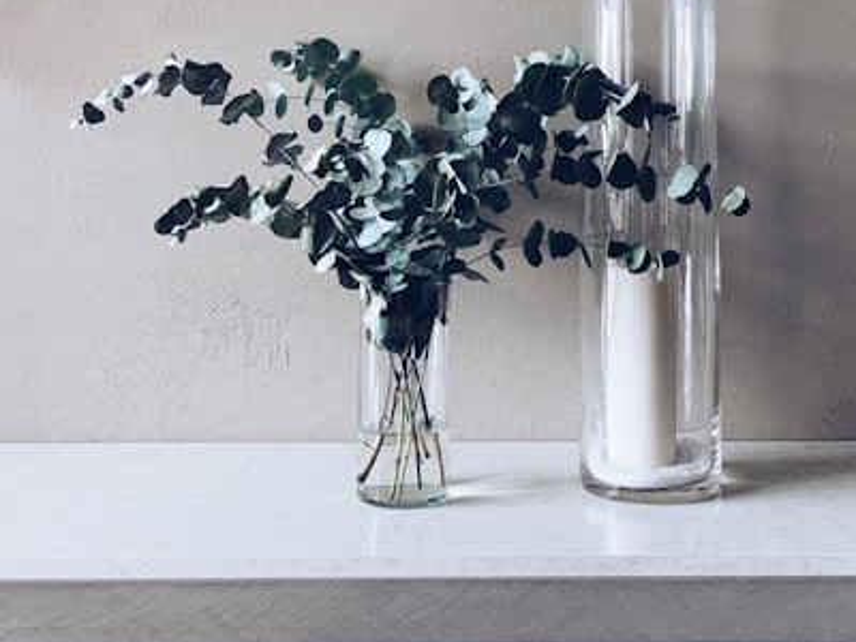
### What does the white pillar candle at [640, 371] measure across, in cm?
Around 6.6 cm across.

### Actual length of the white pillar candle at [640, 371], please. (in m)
0.187 m or so.

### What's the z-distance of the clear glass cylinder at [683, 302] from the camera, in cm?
About 170.0 cm from the camera.

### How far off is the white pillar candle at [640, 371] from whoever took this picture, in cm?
The depth is 168.3 cm.

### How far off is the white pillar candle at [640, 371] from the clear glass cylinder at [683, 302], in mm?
approx 79 mm

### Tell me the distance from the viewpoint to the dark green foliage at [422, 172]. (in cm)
Estimated at 167.1 cm.

